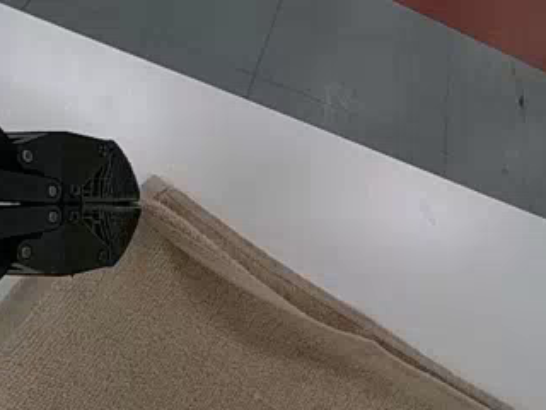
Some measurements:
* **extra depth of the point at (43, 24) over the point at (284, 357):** 1.8 in
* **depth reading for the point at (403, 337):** 11.5 in
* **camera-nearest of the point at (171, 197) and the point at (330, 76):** the point at (171, 197)
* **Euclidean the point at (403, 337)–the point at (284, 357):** 4.0 in
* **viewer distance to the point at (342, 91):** 58.6 in
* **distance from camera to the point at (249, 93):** 53.4 in
